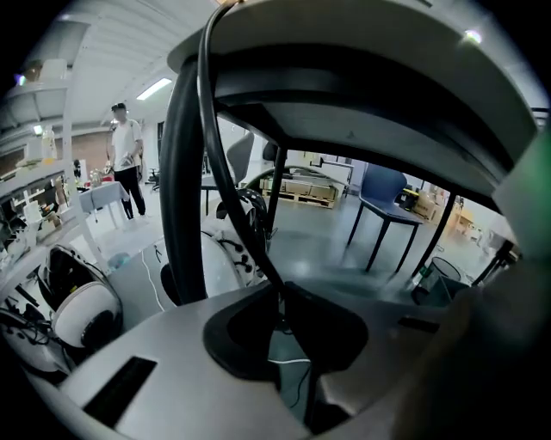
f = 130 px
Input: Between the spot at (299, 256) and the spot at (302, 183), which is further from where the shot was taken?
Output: the spot at (302, 183)
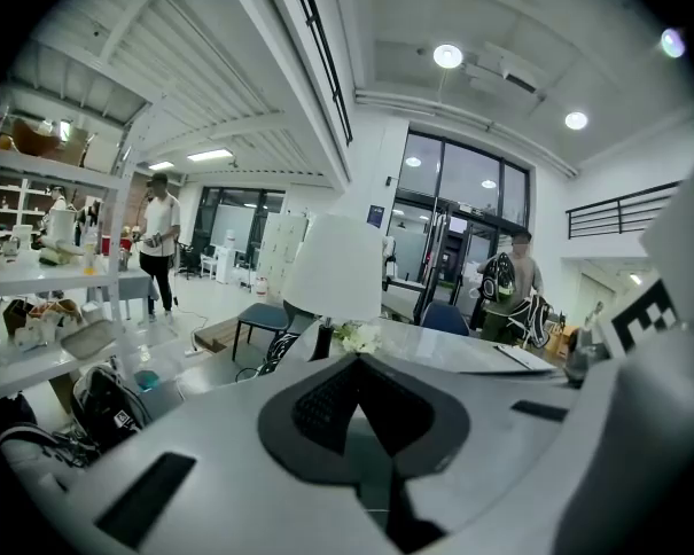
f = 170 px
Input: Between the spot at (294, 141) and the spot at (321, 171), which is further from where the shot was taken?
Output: the spot at (321, 171)
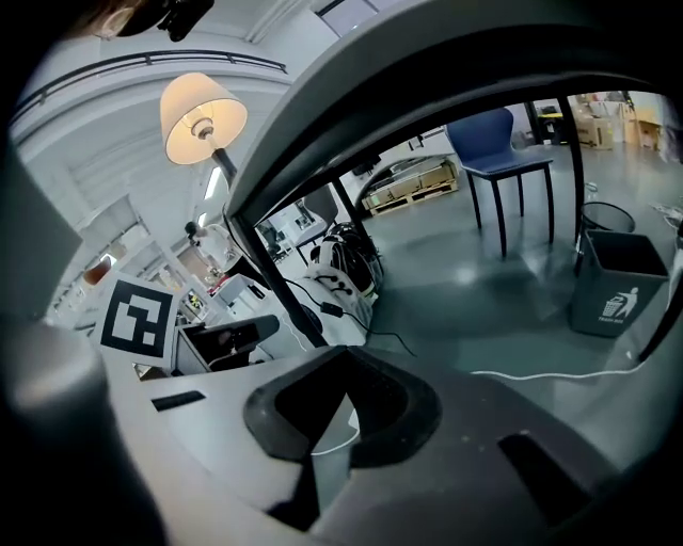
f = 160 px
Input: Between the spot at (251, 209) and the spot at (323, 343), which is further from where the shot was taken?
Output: the spot at (323, 343)
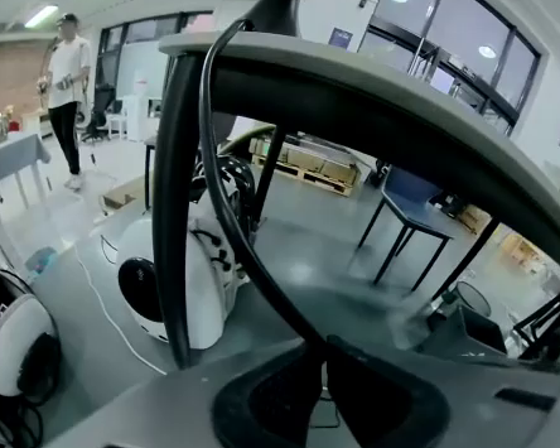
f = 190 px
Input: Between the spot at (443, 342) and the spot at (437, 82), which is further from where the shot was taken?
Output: the spot at (437, 82)
